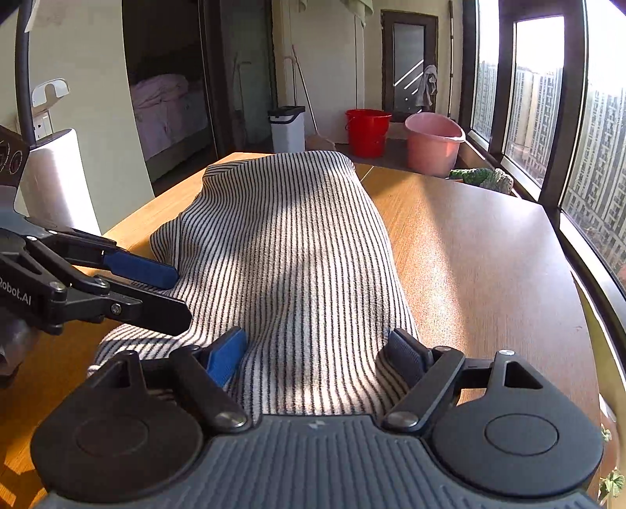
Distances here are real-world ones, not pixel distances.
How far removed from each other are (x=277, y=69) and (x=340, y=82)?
1.650 feet

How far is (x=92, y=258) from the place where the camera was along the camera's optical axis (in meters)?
0.162

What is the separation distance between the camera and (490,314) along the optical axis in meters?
0.192

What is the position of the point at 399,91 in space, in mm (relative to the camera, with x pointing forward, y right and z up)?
(1968, 654, 1406)

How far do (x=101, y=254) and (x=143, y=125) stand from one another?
181.3 centimetres

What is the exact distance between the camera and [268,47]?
179.8 cm

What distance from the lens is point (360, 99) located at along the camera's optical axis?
79.81 inches

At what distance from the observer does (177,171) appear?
1870 mm

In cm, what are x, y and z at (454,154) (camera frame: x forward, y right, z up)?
(166.1, 89.7, 73.9)

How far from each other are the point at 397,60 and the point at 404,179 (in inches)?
83.45

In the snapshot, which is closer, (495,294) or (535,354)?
(535,354)

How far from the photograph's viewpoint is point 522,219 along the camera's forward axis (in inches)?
11.91

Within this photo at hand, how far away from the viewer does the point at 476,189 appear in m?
0.364

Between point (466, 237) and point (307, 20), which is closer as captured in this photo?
point (466, 237)

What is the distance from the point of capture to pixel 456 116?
1957 mm

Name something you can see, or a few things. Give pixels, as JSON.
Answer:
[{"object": "garment", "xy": [289, 242]}]

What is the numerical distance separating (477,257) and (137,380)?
273 millimetres

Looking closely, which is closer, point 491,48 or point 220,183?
point 220,183
